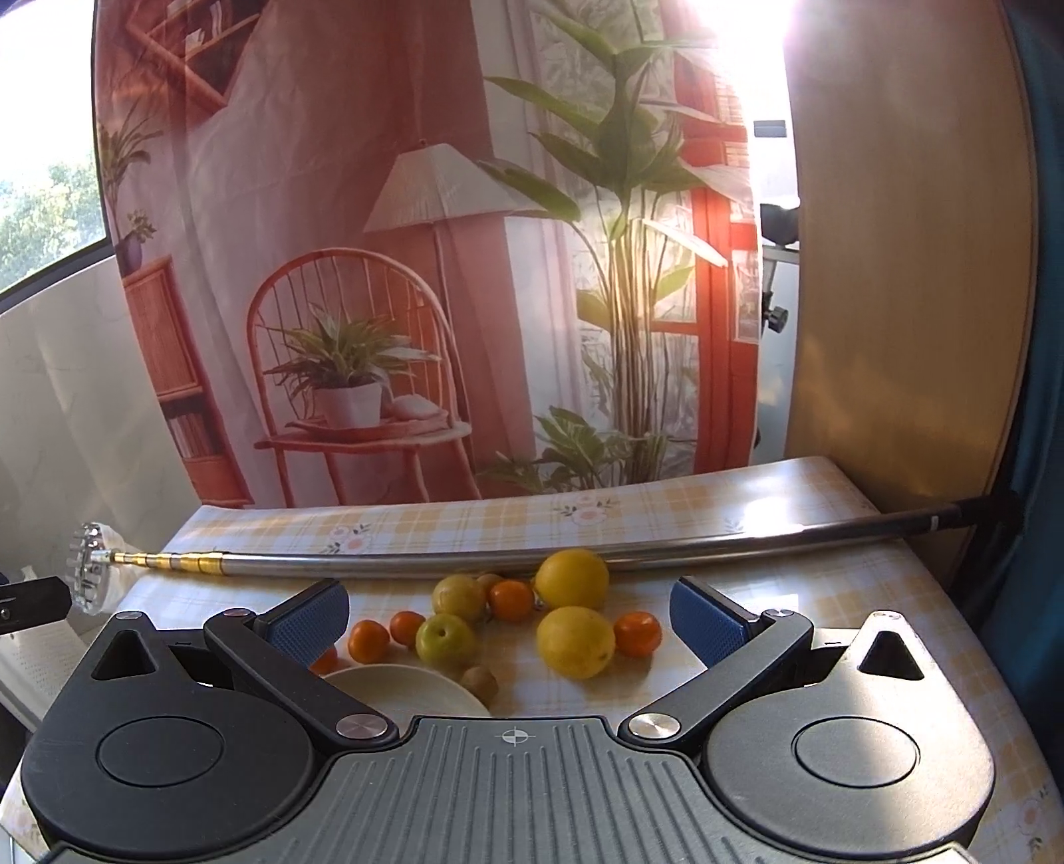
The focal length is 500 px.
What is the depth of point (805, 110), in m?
0.392
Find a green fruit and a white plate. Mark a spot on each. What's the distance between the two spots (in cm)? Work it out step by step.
Green fruit: at (445, 643), depth: about 36.2 cm
White plate: at (400, 691), depth: about 34.8 cm
Offset across the image: about 5.1 cm
Depth offset = 36.2 - 34.8 = 1.4 cm
Total distance = sqrt(offset across the image^2 + depth offset^2) = sqrt(5.1^2 + 1.4^2) = 5.3 cm
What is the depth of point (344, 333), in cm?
80.3
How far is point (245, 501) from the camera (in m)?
1.022
